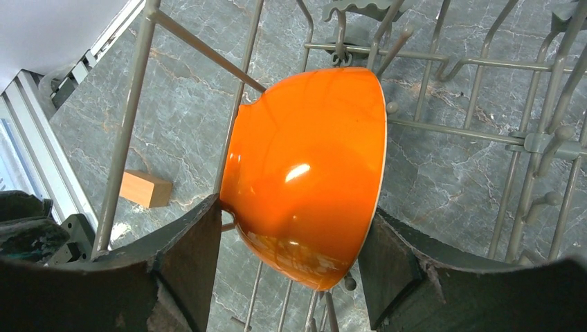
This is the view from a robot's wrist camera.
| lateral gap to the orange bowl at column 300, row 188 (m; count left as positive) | -0.005 |
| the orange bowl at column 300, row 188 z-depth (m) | 0.115 |
